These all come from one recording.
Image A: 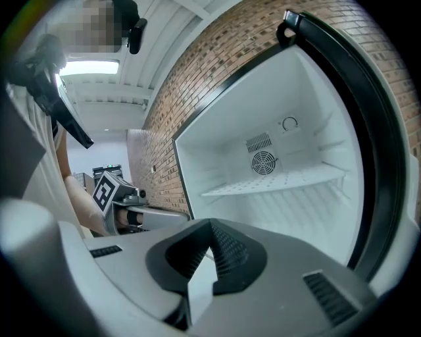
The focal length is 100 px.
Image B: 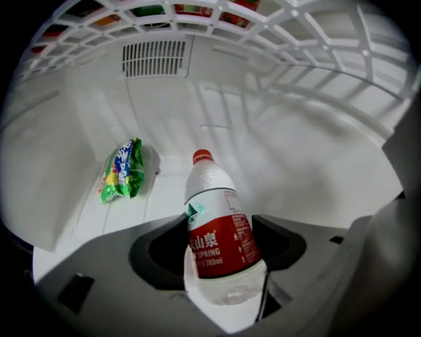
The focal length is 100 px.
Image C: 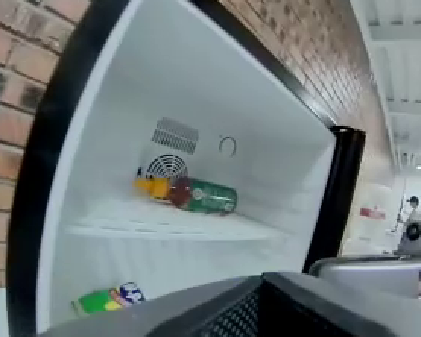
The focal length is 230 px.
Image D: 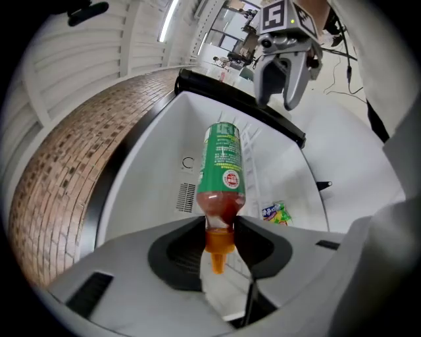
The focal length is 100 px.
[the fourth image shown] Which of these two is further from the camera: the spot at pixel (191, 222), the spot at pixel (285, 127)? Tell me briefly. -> The spot at pixel (285, 127) is further.
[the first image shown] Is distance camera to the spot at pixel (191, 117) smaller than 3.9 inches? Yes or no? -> No
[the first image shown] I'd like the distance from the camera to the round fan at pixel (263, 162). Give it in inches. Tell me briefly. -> Somewhere near 12.5 inches.
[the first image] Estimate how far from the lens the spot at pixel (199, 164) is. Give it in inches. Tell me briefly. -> I'd estimate 14.2 inches.
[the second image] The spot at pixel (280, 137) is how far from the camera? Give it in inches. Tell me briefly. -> It's 4.5 inches away.
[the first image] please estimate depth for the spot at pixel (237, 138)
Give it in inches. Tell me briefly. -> It's about 14.8 inches away.
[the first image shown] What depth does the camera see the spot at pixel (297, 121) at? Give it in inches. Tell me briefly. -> Roughly 8.8 inches.
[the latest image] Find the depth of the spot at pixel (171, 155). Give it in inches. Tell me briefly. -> Roughly 9.4 inches from the viewpoint.
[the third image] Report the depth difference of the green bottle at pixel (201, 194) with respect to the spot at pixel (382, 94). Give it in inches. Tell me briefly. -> -68.3 inches.
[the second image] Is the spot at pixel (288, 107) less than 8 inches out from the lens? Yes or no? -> Yes
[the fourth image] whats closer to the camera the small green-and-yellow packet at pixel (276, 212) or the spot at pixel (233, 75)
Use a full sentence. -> It looks like the small green-and-yellow packet at pixel (276, 212) is nearer.
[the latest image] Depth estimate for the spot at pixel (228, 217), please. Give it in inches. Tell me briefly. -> Depth: 4.0 inches.
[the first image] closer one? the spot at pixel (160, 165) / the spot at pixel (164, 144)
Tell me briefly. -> The nearer one is the spot at pixel (164, 144).
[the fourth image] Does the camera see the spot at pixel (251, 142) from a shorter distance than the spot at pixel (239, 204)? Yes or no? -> No
